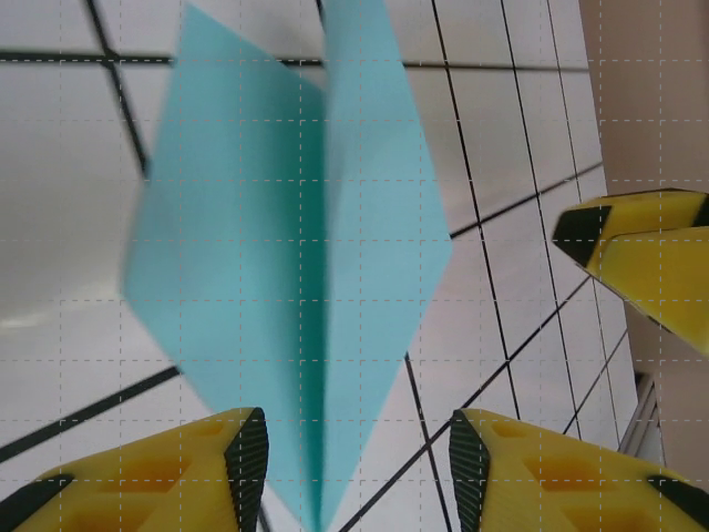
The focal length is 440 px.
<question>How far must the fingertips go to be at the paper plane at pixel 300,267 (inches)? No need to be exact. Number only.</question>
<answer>4</answer>
